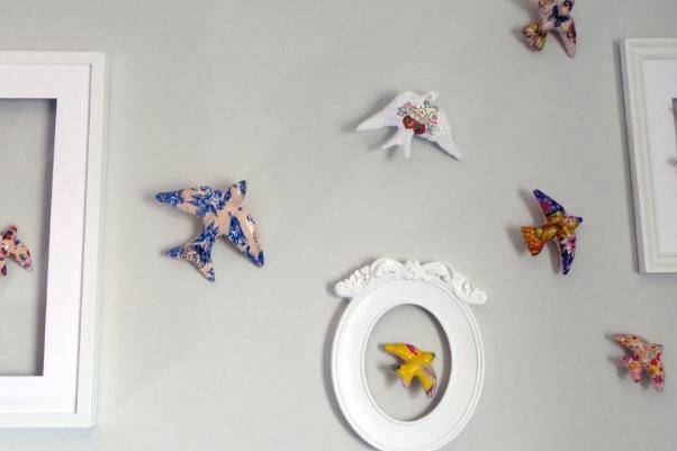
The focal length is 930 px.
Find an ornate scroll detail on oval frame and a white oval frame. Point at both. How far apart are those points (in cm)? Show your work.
Ornate scroll detail on oval frame: at (413, 273), depth ≈ 130.1 cm
White oval frame: at (459, 343), depth ≈ 129.0 cm
Offset across the image ≈ 11.5 cm
Depth offset = 130.1 − 129.0 = 1.1 cm
Distance = √(offset across the image² + depth offset²) = √(11.5² + 1.1²) = 11.6 cm
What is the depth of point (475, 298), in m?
1.297
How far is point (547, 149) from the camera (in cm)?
135.8
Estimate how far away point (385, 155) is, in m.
1.352
